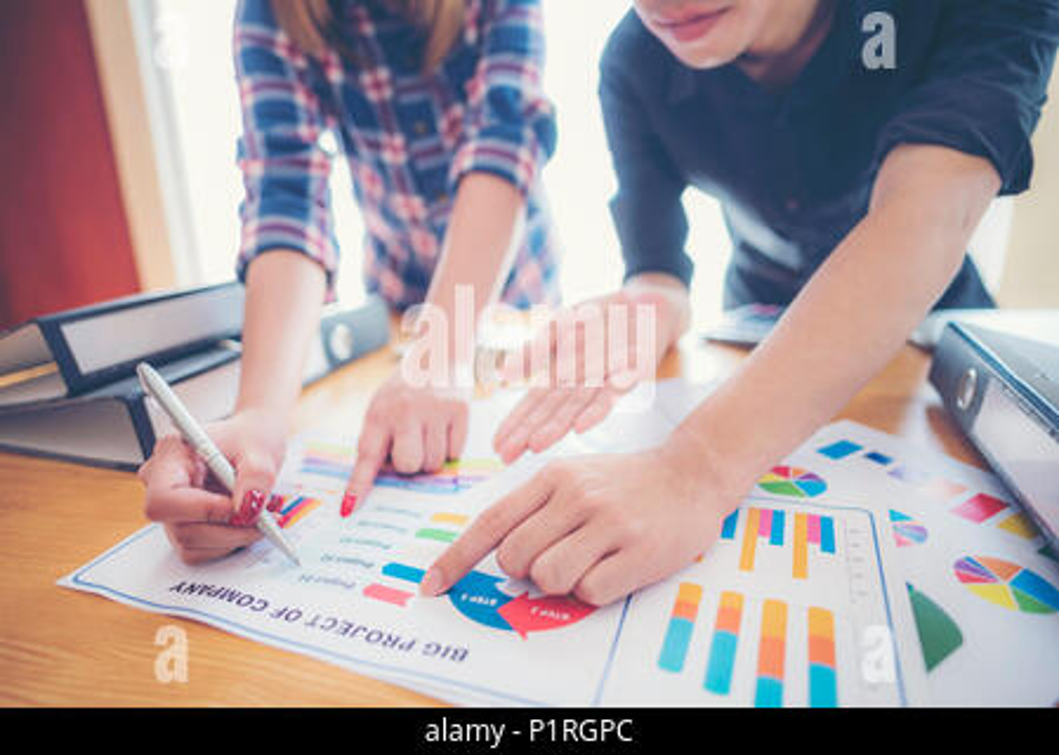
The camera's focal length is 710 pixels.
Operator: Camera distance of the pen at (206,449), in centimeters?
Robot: 35.1
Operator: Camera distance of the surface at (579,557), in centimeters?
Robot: 29.8
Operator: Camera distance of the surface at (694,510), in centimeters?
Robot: 32.2
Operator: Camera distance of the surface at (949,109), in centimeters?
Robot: 37.3
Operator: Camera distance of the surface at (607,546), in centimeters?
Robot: 30.1
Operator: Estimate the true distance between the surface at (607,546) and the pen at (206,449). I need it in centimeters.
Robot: 20.3
